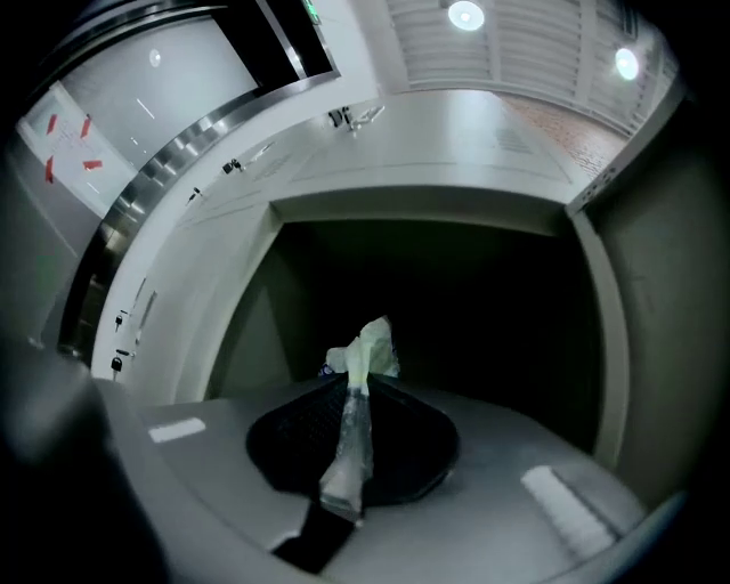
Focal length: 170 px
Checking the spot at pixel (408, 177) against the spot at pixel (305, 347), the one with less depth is the spot at pixel (408, 177).
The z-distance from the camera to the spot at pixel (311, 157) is 7.2 inches.
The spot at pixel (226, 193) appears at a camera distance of 9.9 inches.
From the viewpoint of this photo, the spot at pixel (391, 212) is 4.8 inches away.
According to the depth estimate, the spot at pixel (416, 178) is 4.2 inches from the camera.
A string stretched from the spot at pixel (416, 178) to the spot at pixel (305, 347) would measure 10.0 inches.
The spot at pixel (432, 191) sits 4.0 inches from the camera.
